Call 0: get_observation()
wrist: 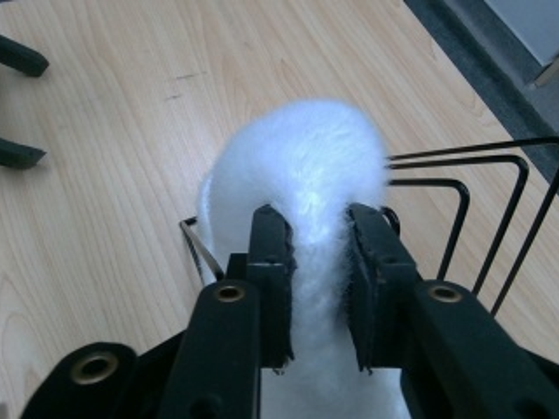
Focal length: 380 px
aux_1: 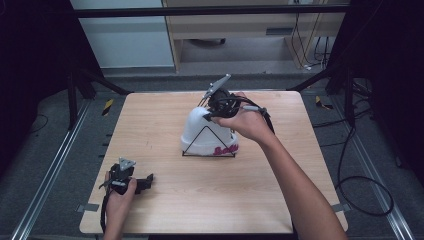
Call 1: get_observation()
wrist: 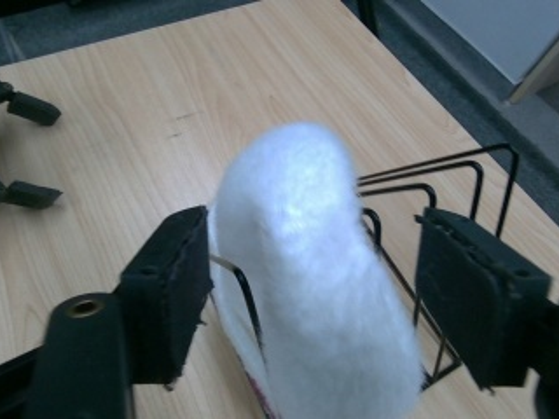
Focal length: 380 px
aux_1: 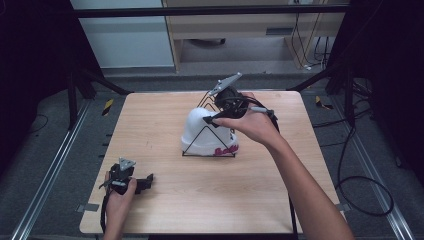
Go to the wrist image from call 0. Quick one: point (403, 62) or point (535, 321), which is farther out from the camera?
point (403, 62)

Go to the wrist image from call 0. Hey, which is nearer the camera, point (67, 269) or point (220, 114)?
point (67, 269)

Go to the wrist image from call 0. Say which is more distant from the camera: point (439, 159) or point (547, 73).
point (547, 73)

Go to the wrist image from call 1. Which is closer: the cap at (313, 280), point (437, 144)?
the cap at (313, 280)

